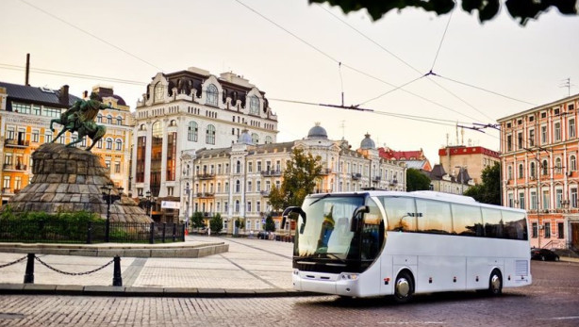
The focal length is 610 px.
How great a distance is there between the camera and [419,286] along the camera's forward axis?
52.4 ft

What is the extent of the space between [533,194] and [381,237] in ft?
159

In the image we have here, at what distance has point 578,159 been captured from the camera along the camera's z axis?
5225 centimetres

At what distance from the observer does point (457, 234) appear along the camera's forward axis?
1747 cm

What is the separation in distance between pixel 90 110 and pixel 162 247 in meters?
10.3

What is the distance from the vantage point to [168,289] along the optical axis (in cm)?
1563

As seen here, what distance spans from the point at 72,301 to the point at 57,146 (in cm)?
2039

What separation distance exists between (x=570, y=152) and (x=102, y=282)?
1855 inches

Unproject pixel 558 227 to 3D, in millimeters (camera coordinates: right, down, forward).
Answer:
(23846, 5680, 54402)

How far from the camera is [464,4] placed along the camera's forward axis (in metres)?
3.98

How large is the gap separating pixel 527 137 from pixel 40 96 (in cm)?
5939

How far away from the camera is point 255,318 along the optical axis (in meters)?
12.0

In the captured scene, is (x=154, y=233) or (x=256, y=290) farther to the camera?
(x=154, y=233)

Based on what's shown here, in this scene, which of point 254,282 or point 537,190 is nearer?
point 254,282

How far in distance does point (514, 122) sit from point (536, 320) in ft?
173

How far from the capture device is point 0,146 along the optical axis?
73.0 metres

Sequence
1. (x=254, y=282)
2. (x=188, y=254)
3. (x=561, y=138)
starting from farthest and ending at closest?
(x=561, y=138) > (x=188, y=254) > (x=254, y=282)

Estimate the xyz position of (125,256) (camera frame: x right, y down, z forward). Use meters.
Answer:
(-6.85, 3.91, 25.72)

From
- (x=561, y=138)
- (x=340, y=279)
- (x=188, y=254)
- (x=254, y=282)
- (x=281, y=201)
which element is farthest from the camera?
(x=281, y=201)

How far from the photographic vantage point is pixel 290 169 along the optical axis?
6581cm

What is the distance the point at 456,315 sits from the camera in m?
13.6

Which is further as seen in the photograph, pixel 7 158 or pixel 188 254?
pixel 7 158

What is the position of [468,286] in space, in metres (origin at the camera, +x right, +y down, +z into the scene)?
(5.15, 3.53, 17.70)
